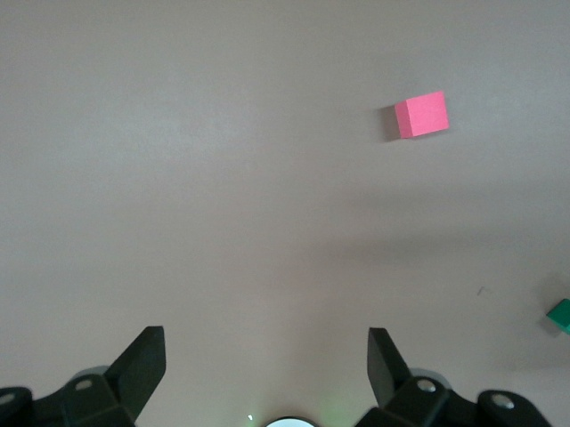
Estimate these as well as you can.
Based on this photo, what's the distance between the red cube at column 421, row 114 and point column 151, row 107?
~0.450 metres
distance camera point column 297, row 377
~0.689 metres
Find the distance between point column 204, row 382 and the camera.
~0.691 metres
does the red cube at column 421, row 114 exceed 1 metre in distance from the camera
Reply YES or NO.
NO
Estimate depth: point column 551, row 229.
~0.633 metres
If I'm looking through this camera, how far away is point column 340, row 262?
~0.645 metres
